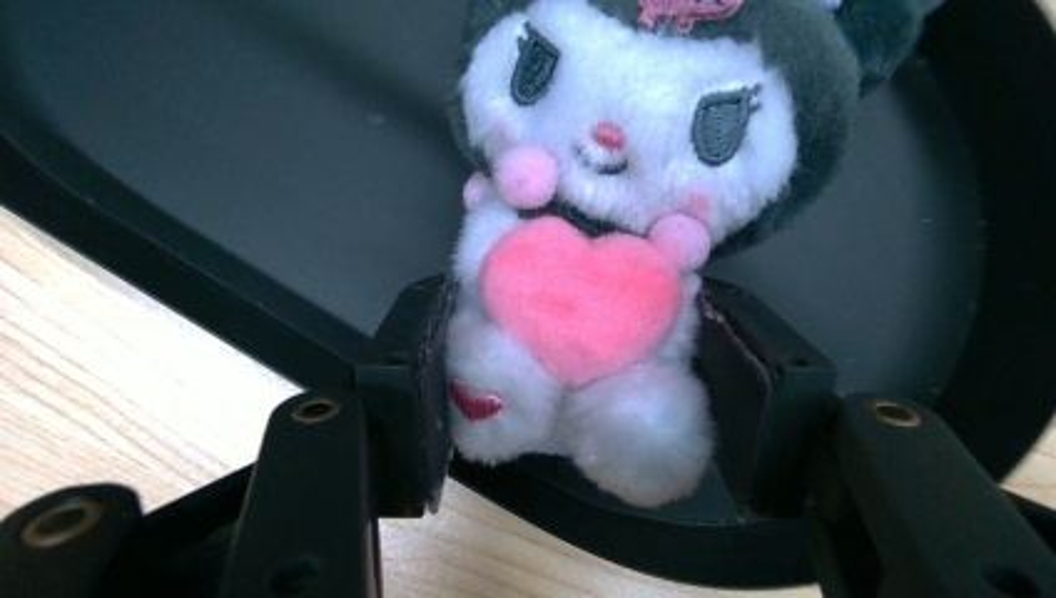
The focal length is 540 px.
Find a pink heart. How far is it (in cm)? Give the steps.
Position in the image: (581, 292)
Edge pixels: (519, 229), (648, 353)
Size in pixels = √((648 - 519)² + (353 - 229)²) = 179 px
True size ≈ 2.5 cm
Distance = focal length · true size / size in pixels = 540 · 2.5 / 179 = 7.5 cm
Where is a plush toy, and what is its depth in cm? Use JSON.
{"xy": [653, 110], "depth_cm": 7.1}
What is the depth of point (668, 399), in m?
0.07
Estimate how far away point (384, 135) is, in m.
0.14
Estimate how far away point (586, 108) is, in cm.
7.3
